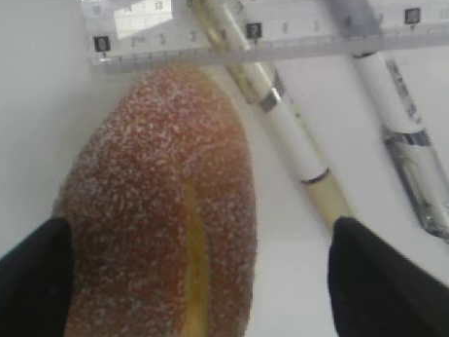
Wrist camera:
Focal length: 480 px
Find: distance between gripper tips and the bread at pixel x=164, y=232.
About 1.4 centimetres straight-line.
